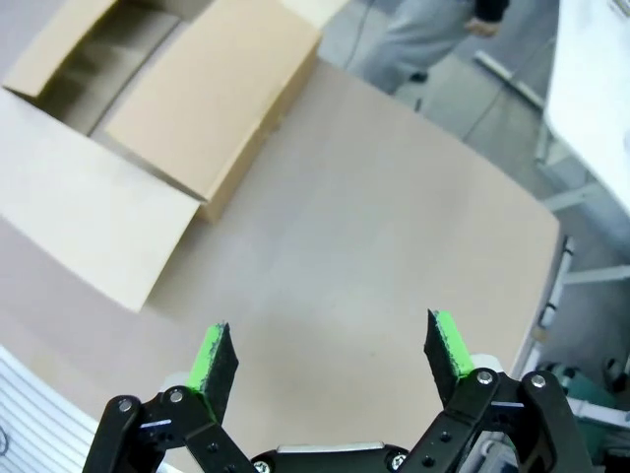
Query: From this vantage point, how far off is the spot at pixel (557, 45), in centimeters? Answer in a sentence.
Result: Measured from the camera, the spot at pixel (557, 45) is 60 cm away.
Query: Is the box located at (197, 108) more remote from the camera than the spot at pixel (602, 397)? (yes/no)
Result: no
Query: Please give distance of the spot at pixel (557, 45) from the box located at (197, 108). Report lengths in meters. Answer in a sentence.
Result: The distance of the spot at pixel (557, 45) from the box located at (197, 108) is about 0.80 m.
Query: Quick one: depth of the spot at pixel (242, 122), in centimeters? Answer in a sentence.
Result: The distance between the lens and the spot at pixel (242, 122) is 33 cm.
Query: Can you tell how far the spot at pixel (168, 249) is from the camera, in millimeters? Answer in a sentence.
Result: In this image, the depth of the spot at pixel (168, 249) is roughly 308 mm.
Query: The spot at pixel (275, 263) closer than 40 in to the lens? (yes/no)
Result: yes
